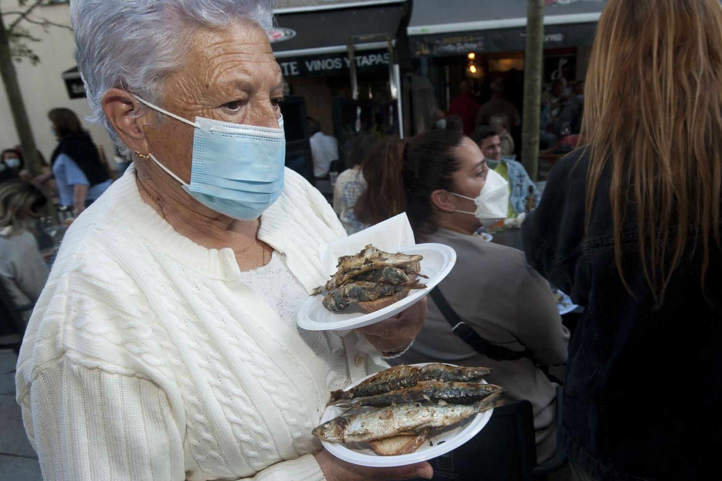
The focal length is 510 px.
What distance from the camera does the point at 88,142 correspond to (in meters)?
6.32

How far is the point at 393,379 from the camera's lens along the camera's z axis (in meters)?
1.21

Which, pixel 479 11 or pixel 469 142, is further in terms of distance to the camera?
pixel 479 11

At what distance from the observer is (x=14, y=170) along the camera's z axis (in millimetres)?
7861

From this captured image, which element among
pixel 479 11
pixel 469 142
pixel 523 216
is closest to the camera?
pixel 469 142

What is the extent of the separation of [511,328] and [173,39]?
1.65m

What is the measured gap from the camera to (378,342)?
130cm

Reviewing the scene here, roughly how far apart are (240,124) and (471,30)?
26.2ft

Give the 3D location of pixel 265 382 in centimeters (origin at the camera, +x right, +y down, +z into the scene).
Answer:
(-20, 30, 107)

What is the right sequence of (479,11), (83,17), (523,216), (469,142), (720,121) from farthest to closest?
(479,11)
(523,216)
(469,142)
(720,121)
(83,17)

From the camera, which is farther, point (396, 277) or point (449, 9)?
point (449, 9)

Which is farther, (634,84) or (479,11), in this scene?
(479,11)

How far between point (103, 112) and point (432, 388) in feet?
3.21

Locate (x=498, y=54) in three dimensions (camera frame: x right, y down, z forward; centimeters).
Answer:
(304, -409, 1108)

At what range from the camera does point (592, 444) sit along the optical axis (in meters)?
1.50

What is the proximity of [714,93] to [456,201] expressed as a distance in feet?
4.49

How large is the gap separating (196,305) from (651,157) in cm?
116

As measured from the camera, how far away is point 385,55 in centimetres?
936

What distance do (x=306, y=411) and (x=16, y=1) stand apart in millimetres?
14500

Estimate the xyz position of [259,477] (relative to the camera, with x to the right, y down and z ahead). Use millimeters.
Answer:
(-214, 502, 1069)

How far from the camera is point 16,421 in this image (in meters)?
3.94

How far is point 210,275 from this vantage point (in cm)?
111

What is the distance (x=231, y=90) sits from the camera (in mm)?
1100
